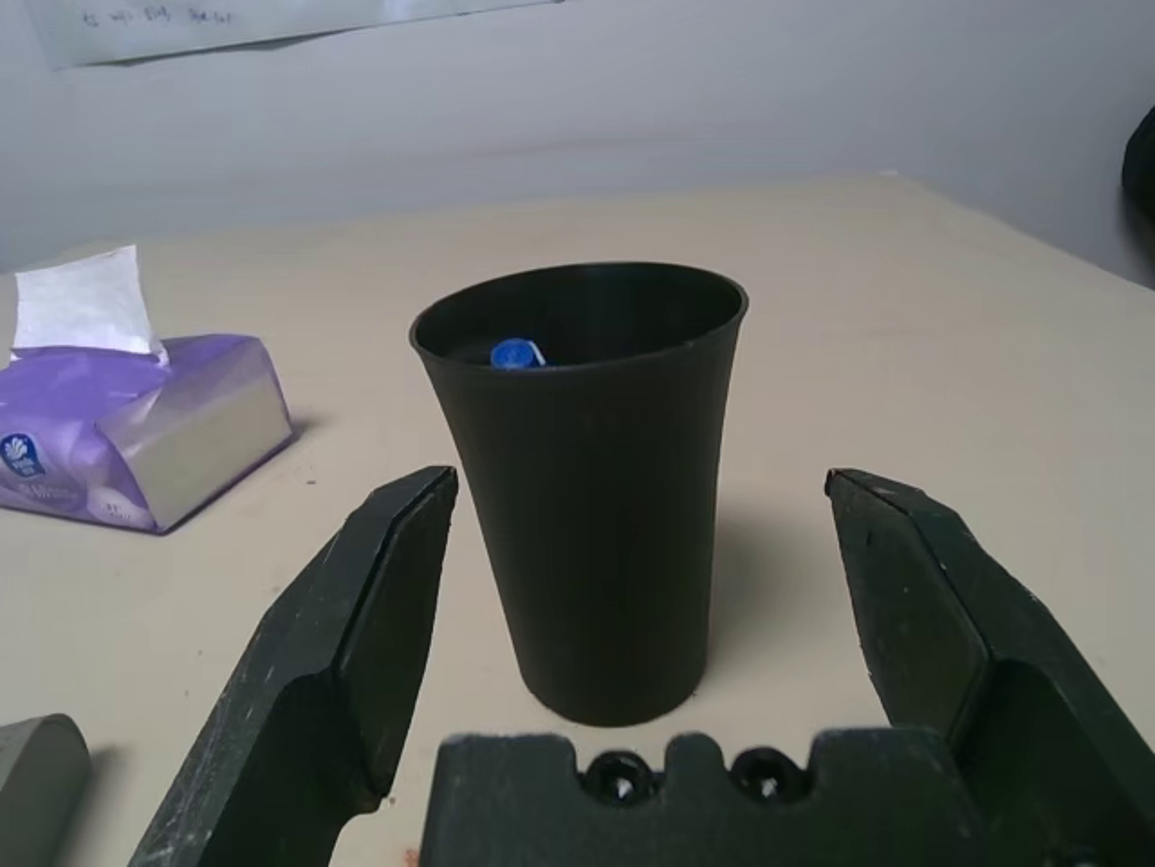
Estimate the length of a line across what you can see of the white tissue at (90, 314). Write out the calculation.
True size ≈ 4.4 cm
Edges: (89, 347), (94, 257)
Apparent size = √((94 − 89)² + (347 − 257)²) = 90 px
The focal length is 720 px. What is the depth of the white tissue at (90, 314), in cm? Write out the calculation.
Depth = focal length × true size ÷ apparent size = 720 × 4.4 ÷ 90 = 35.2 cm
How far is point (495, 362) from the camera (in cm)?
20.0
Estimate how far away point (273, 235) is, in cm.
102.3
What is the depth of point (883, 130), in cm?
134.1
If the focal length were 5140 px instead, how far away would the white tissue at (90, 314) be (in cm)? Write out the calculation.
Depth = focal length × true size ÷ apparent size = 5140 × 4.4 ÷ 90 = 251.3 cm
